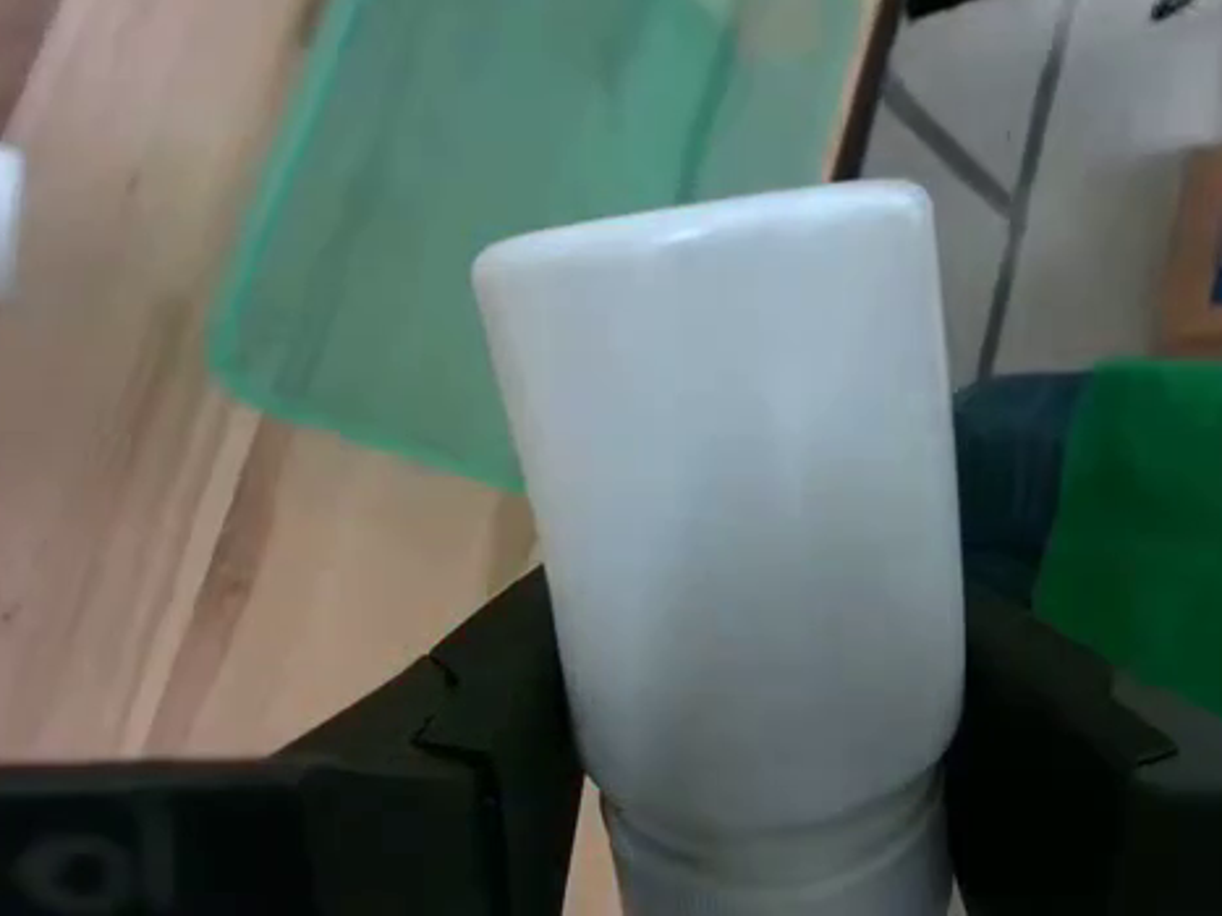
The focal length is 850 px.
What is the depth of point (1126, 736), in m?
0.06
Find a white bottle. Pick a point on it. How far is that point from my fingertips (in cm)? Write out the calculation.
Where the fingertips would meet: at (759, 600), depth ≈ 11.0 cm
White bottle: at (718, 352), depth ≈ 6.5 cm
Forward = object depth − fingertip depth = 6.5 − 11.0 = -4.5 cm
Right of the fingertips ≈ -0.7 cm
Down from the fingertips ≈ -2.7 cm
Distance = √(forward² + right² + down²) = √((-4.5)² + (-0.7)² + (-2.7)²) = 5.3 cm
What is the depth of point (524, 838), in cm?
6.9
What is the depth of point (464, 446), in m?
0.33
